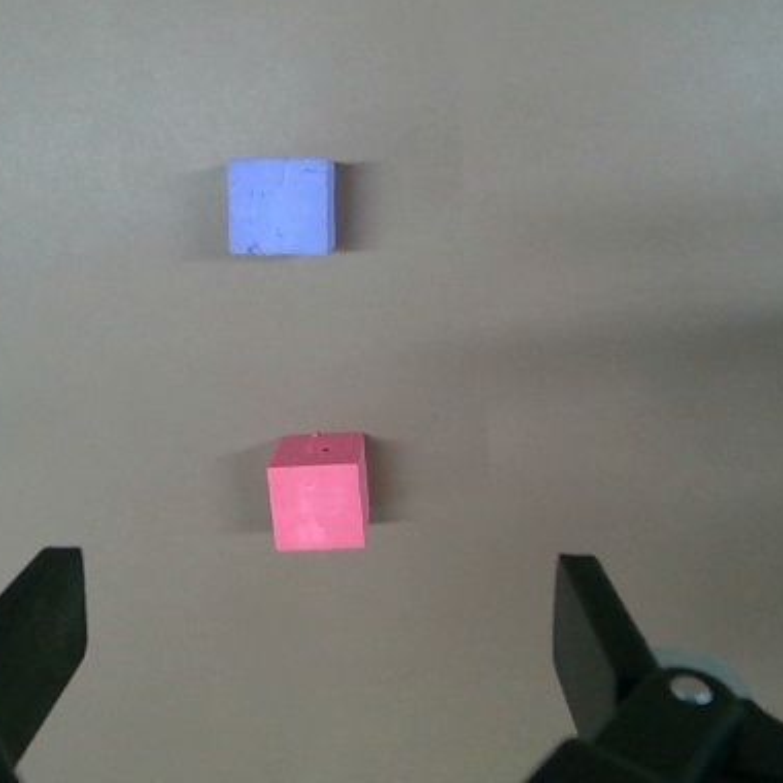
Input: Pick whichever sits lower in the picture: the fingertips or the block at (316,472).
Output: the fingertips
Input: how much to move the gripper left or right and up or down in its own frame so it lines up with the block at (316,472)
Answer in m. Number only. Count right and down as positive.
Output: -0.026, 0.082
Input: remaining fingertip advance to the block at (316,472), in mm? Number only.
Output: 348
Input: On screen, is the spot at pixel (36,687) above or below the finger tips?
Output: below
